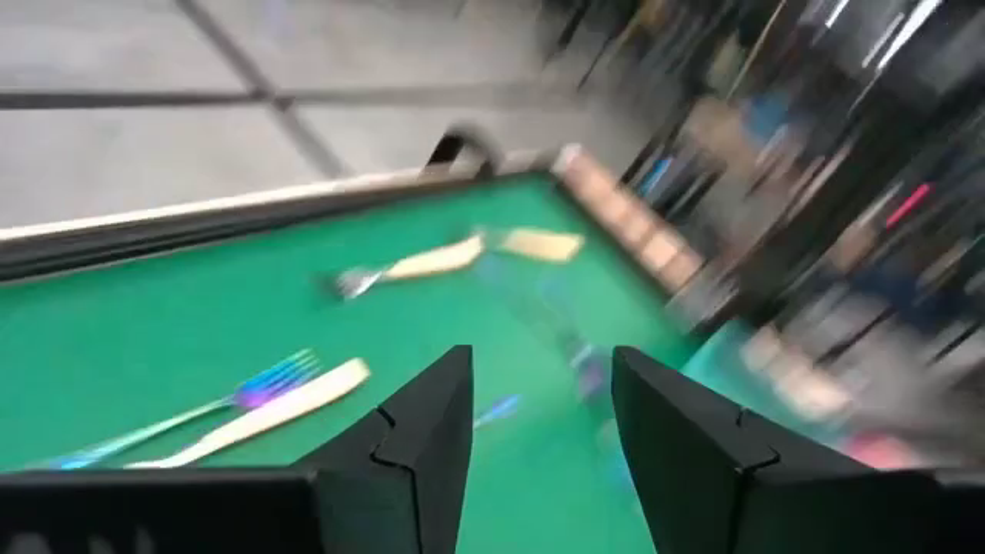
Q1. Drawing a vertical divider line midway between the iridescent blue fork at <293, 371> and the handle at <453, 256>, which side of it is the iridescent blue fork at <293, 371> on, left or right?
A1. Left

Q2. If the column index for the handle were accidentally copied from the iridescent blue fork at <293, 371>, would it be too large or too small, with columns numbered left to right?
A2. Too small

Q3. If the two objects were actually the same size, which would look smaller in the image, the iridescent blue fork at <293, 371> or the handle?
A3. The handle

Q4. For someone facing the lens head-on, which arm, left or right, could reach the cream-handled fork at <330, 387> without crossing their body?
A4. Right

